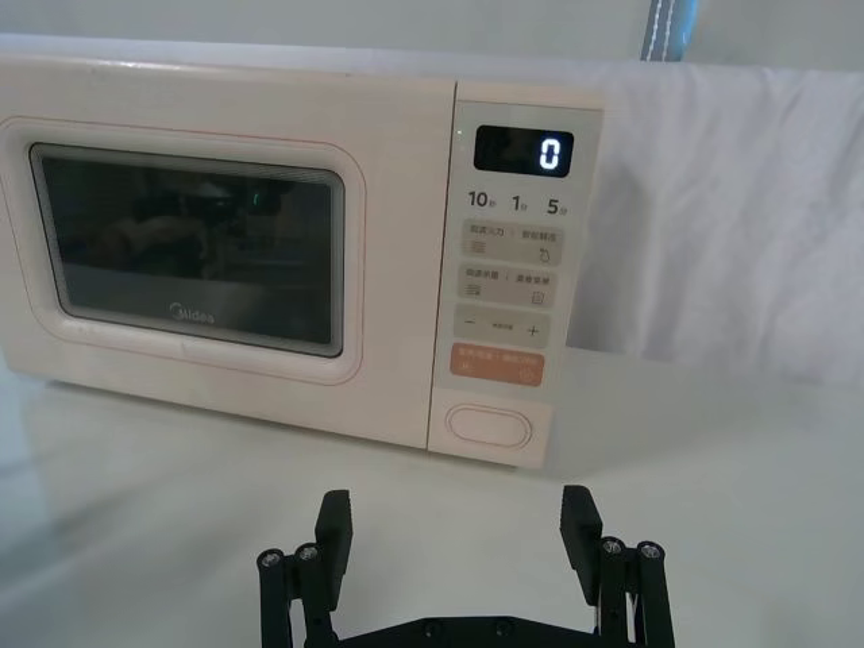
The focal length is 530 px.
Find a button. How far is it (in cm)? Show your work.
Location: (492, 427)
Endpoints: (446, 419), (531, 433)
Apparent size = √((531 − 446)² + (433 − 419)²) = 86 px
Real size ≈ 5.7 cm
Depth = focal length × real size / apparent size = 530 × 5.7 / 86 = 35.1 cm
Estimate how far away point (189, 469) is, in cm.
35.6
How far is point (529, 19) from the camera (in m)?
0.741
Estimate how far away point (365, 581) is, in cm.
28.7
